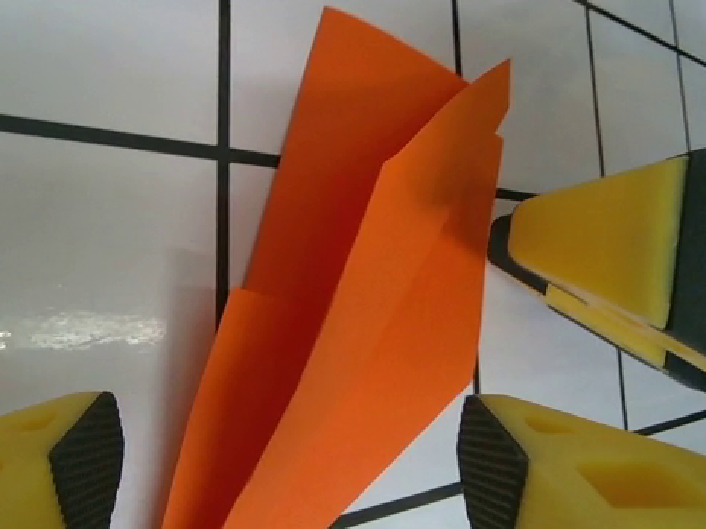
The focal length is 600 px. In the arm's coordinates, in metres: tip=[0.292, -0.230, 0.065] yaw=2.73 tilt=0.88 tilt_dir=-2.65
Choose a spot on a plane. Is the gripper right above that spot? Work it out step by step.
Plane: at (362, 304)
Spot straight below the gripper: (141, 387)
Error right in the image ≈ 0.056 m
Error up in the image ≈ 0.019 m
Image right, in the arm's axes = (cos(yaw), sin(yaw)) = (cos(2.73), sin(2.73)) = (-0.916, 0.400)
Image up, in the arm's axes = (-sin(yaw), cos(yaw)) = (-0.400, -0.916)
Move = error right × image right + error up × image up = 0.056 × (-0.916, 0.400) + 0.019 × (-0.400, -0.916) = (-0.059, 0.005) m
Goal = tip + move = (0.292, -0.230) + (-0.059, 0.005) = (0.233, -0.225) m
Length of the move = √((-0.059)² + 0.005²) = 0.059 m
Lined up (within 0.02 m)? 0.059 ≥ 0.02, so no
